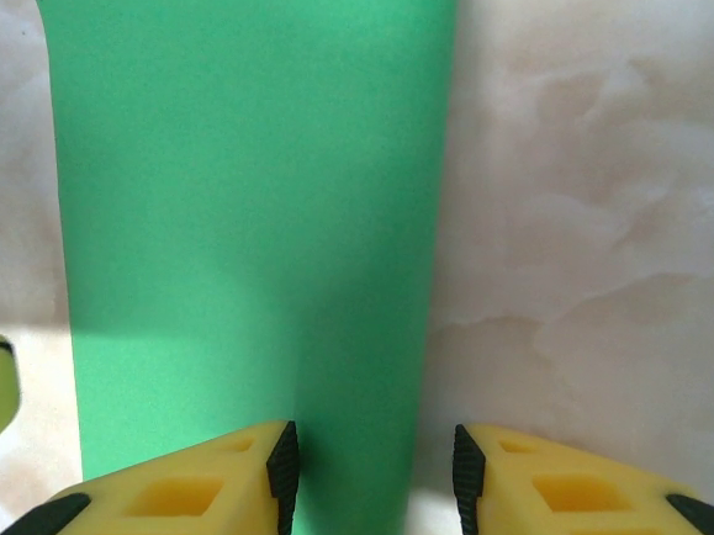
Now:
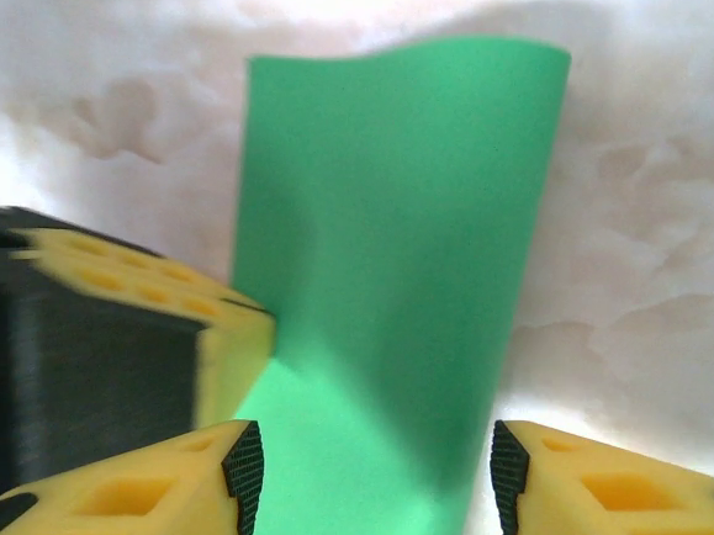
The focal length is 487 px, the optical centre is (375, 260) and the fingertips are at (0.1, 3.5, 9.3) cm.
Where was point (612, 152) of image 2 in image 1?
[555, 83]
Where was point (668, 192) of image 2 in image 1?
[633, 137]
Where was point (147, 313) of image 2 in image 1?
out of view
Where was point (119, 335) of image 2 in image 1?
out of view
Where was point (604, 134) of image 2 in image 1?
[544, 59]
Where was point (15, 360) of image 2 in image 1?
out of view
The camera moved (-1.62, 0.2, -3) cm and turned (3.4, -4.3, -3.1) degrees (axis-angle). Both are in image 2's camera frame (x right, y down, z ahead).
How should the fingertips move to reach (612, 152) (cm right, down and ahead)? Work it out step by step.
Match in image 1: (555, 83)
Lens distortion: small
With the camera's turn undone = (555, 83) rotated by (-3.4, 4.3, 3.1) degrees = (603, 121)
Disparity in y = 121 - 152 = -31 px
Pixels from centre = 121 - 260 = -139 px
Depth = (focal length × move down - pixels from centre × move ahead) / disparity = (487 × 0.2 - (-139) × (-3)) / (-31) = (97.4 - 417) / (-31) = -319.6 / (-31) = 10.3 cm
Right of the camera = (x - centre x) × depth / focal length = (612 - 375) × 10.3 / 487 = 5.0 cm
Down from the camera = (y - centre y) × depth / focal length = (152 - 260) × 10.3 / 487 = -2.3 cm
Offset = (right, down, depth) - fingertips = (5.0, -2.3, 10.3) - (0.1, 3.5, 9.3) = (4.9, -5.8, 1.0) cm
If I closed now, would that point be between the fingertips? no
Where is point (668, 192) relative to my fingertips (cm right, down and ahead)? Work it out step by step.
Match in image 1: (633, 137)
Lens distortion: small, but the parallax is too slight for a reliable depth
Depth ≈ 10.2 cm
Right of the camera = (x - centre x) × depth / focal length = (668 - 375) × 10.2 / 487 = 6.1 cm
Down from the camera = (y - centre y) × depth / focal length = (192 - 260) × 10.2 / 487 = -1.4 cm
Offset = (right, down, depth) - fingertips = (6.1, -1.4, 10.2) - (0.1, 3.5, 9.3) = (6.0, -4.9, 0.9) cm
If I closed now, would that point be between the fingertips? no
